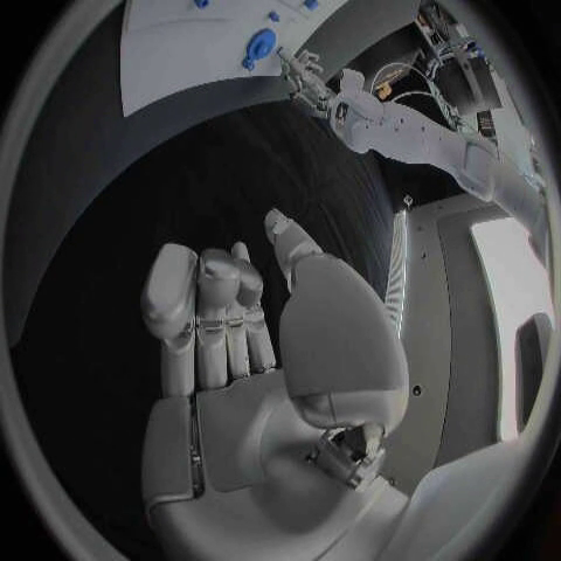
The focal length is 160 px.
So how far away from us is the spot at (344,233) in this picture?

1.12 m, roughly.

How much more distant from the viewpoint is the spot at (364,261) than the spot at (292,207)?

Around 0.47 m deeper.

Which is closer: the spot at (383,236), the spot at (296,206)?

The nearer one is the spot at (296,206).

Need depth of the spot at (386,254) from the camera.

1.71 m, roughly.

